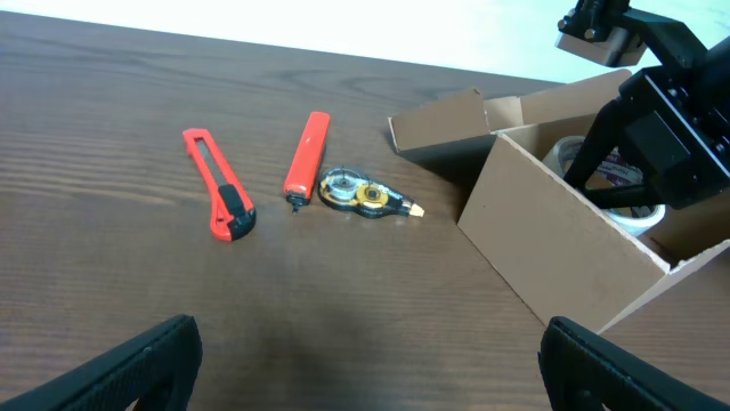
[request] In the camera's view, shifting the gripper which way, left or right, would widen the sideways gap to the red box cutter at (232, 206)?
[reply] right
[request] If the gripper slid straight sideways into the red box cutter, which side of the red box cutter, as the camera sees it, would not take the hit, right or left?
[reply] left
